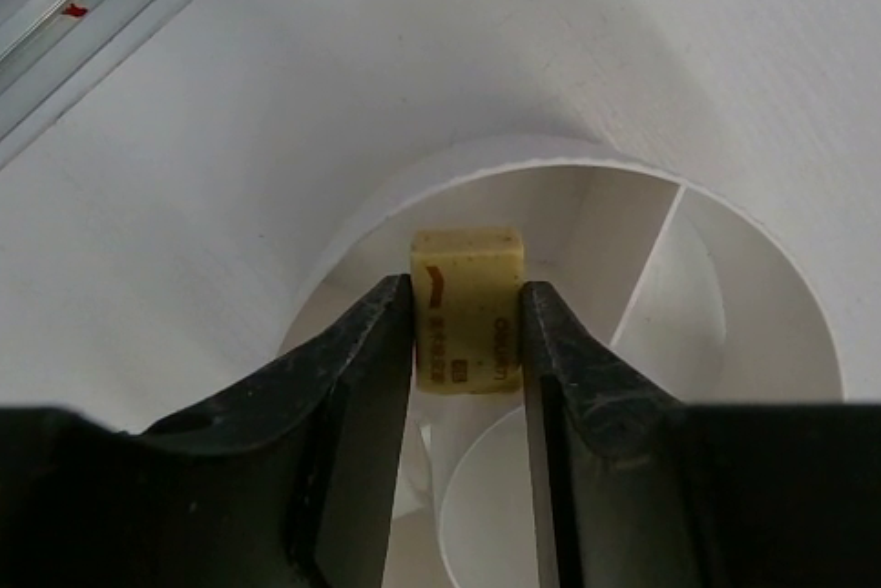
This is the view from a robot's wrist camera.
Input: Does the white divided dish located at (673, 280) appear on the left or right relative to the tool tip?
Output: right
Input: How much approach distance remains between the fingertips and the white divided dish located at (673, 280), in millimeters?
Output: 70
